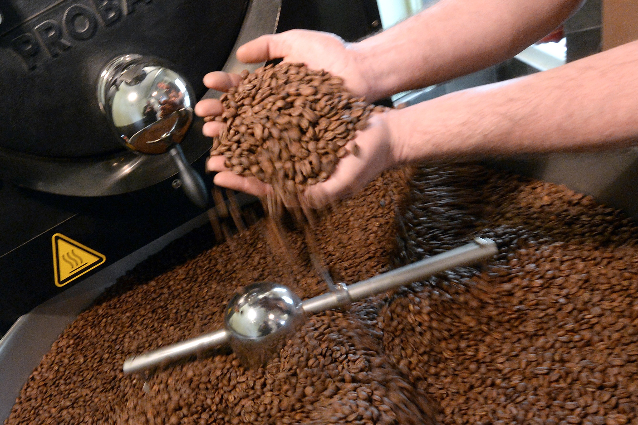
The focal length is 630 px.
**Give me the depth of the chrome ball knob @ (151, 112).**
72.8 cm

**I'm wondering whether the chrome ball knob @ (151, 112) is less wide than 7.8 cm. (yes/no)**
no

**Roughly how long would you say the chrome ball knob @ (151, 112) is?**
20.0 cm

